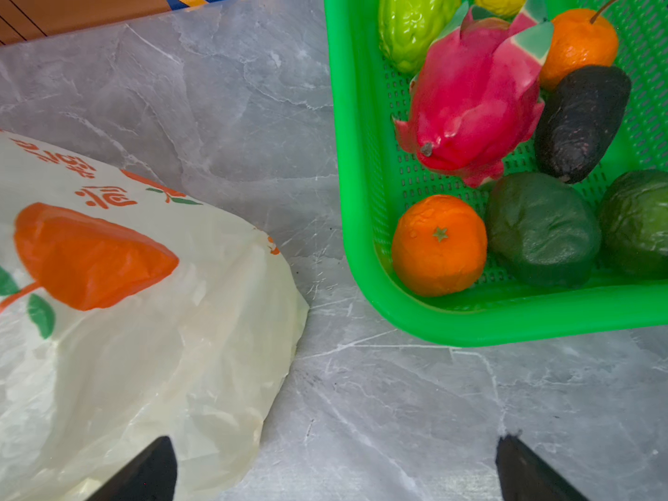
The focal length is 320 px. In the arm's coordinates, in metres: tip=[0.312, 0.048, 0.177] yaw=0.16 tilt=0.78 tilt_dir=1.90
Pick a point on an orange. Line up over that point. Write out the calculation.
Orange: pixel (438, 249)
Spot straight below the gripper: (369, 405)
Error right in the image ≈ 0.054 m
Error up in the image ≈ 0.099 m
Image right, in the arm's axes = (cos(yaw), sin(yaw)) = (cos(0.16), sin(0.16)) = (0.987, 0.159)
Image up, in the arm's axes = (-sin(yaw), cos(yaw)) = (-0.159, 0.987)
Move = error right * image right + error up * image up = 0.054 * (0.987, 0.159) + 0.099 * (-0.159, 0.987) = (0.038, 0.106) m
New position = tip + move = (0.312, 0.048) + (0.038, 0.106) = (0.350, 0.154) m
Distance to move = sqrt(0.038^2 + 0.106^2) = 0.113 m
Lined up already (within 0.02 m)? 0.113 >= 0.02, so no
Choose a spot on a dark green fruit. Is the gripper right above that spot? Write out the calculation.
Dark green fruit: pixel (541, 221)
Spot straight below the gripper: (369, 405)
Error right in the image ≈ 0.120 m
Error up in the image ≈ 0.110 m
Image right, in the arm's axes = (cos(yaw), sin(yaw)) = (cos(0.16), sin(0.16)) = (0.987, 0.159)
Image up, in the arm's axes = (-sin(yaw), cos(yaw)) = (-0.159, 0.987)
Move = error right * image right + error up * image up = 0.120 * (0.987, 0.159) + 0.110 * (-0.159, 0.987) = (0.101, 0.128) m
New position = tip + move = (0.312, 0.048) + (0.101, 0.128) = (0.413, 0.176) m
Distance to move = sqrt(0.101^2 + 0.128^2) = 0.163 m
Lined up (within 0.02 m)? 0.163 >= 0.02, so no
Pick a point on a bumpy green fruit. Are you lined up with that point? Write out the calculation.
Bumpy green fruit: pixel (413, 22)
Spot straight below the gripper: (369, 405)
Error right in the image ≈ 0.049 m
Error up in the image ≈ 0.281 m
Image right, in the arm's axes = (cos(yaw), sin(yaw)) = (cos(0.16), sin(0.16)) = (0.987, 0.159)
Image up, in the arm's axes = (-sin(yaw), cos(yaw)) = (-0.159, 0.987)
Move = error right * image right + error up * image up = 0.049 * (0.987, 0.159) + 0.281 * (-0.159, 0.987) = (0.004, 0.285) m
New position = tip + move = (0.312, 0.048) + (0.004, 0.285) = (0.316, 0.333) m
Distance to move = sqrt(0.004^2 + 0.285^2) = 0.285 m
Lined up (within 0.02 m)? 0.285 >= 0.02, so no
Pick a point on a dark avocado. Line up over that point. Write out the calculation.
Dark avocado: pixel (582, 115)
Spot straight below the gripper: (369, 405)
Error right in the image ≈ 0.166 m
Error up in the image ≈ 0.191 m
Image right, in the arm's axes = (cos(yaw), sin(yaw)) = (cos(0.16), sin(0.16)) = (0.987, 0.159)
Image up, in the arm's axes = (-sin(yaw), cos(yaw)) = (-0.159, 0.987)
Move = error right * image right + error up * image up = 0.166 * (0.987, 0.159) + 0.191 * (-0.159, 0.987) = (0.133, 0.215) m
New position = tip + move = (0.312, 0.048) + (0.133, 0.215) = (0.445, 0.263) m
Distance to move = sqrt(0.133^2 + 0.215^2) = 0.253 m
Lined up already (within 0.02 m)? 0.253 >= 0.02, so no
